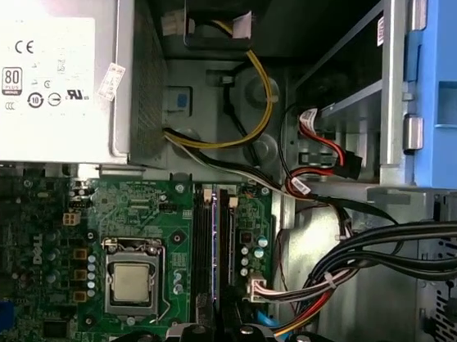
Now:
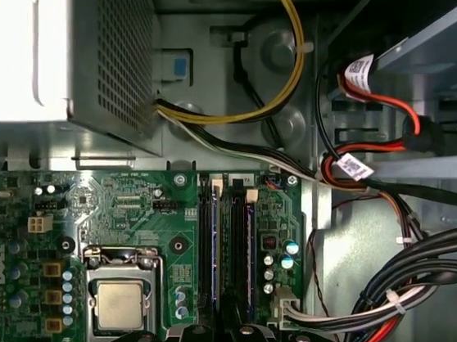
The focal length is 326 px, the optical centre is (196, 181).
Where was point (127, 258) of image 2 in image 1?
[137, 247]
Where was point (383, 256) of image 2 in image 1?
hidden
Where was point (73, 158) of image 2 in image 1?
[97, 168]
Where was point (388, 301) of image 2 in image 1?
[325, 279]
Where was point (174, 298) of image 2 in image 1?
[173, 278]
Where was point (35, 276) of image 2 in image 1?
[66, 258]
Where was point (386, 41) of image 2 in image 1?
[326, 100]
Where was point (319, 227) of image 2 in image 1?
[284, 227]
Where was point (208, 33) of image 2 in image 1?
[204, 75]
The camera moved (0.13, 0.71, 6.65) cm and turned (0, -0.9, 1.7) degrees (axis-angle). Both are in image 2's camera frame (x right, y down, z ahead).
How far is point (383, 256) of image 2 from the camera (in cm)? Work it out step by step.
Match in image 1: hidden, so can't triangulate
Depth by eye ≈ 22.7 cm
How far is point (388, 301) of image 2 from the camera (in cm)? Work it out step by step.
Match in image 1: (325, 279)
Lens distortion: small
Corrected for the turn = (325, 279) rotated by (0, 0.9, -1.7) degrees = (334, 276)
Shift in x = 334 − 388 = -54 px
Pixels from centre = 334 − 196 = 138 px
Depth = (focal length × move right − pixels from centre × move ahead) / shift = (326 × 0.13 − 138 × 6.65) / (-54) = (42.38 − 917.7) / (-54) = -875.32 / (-54) = 16.2 cm
